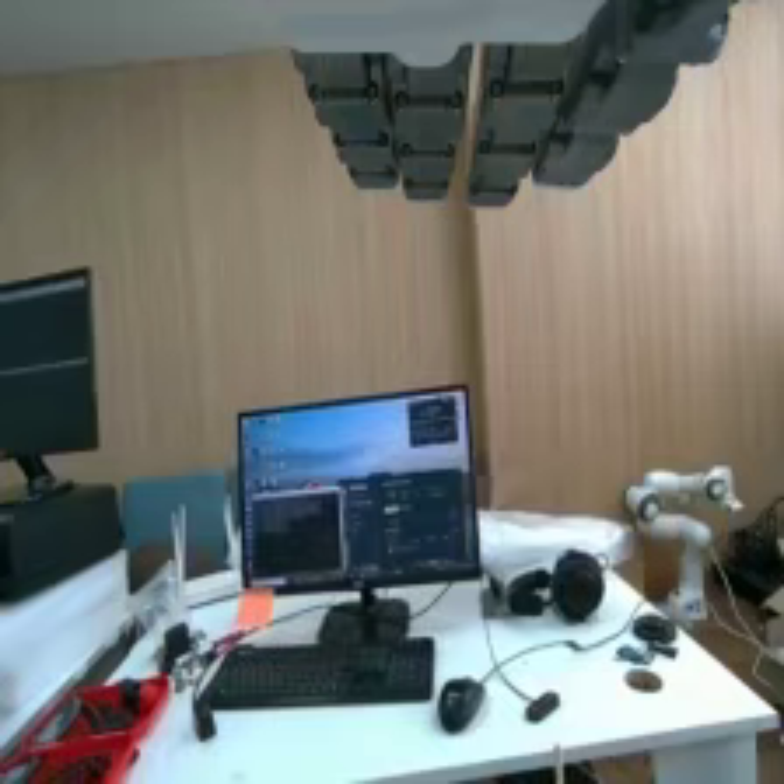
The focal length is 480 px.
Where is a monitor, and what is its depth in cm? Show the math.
Position in the image: (369, 491)
Edge pixels: (241, 500), (475, 483)
Apparent span = sqrt((475 - 241)**2 + (500 - 483)**2) = 235 px
Real span ~ 54.0 cm
Depth = focal length * real span / apparent span = 480 * 54.0 / 235 = 110.3 cm
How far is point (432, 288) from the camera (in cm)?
283.1
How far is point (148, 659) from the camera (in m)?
1.07
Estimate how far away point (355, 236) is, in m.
2.82
